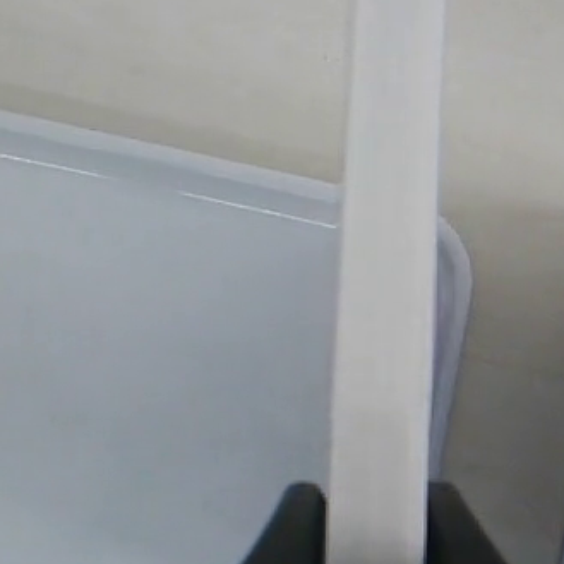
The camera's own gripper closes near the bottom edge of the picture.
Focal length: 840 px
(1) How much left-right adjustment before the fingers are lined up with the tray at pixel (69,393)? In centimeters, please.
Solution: For the tray at pixel (69,393): 10.9 centimeters left.
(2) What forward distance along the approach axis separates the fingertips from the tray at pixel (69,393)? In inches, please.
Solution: 7.1 inches.
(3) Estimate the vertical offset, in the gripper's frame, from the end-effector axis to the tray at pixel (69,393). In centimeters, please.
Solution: Go 6.1 centimeters down.
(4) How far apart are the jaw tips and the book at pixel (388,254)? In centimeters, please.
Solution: Estimated at 4.6 centimeters.
